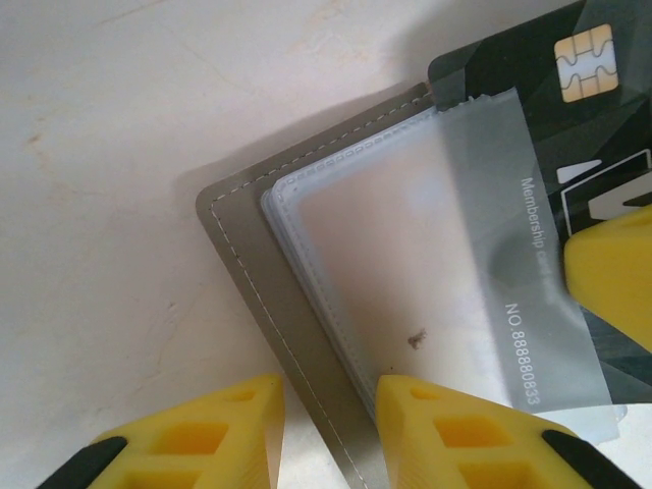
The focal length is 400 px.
Is pixel column 411, row 373 at less than 50mm from the camera? Answer in JSON.
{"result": false}
What depth does the camera see pixel column 427, row 310 at? I need it in mm. Answer in JSON.
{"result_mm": 88}
the camera and pixel column 52, row 30 less than 34mm apart? Answer in JSON.
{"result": false}
Give the depth of pixel column 462, row 189 relative to the camera. I need it in mm. Answer in JSON.
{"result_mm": 84}
So is pixel column 371, row 78 further from the camera than 60mm, would you say? Answer in JSON.
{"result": true}
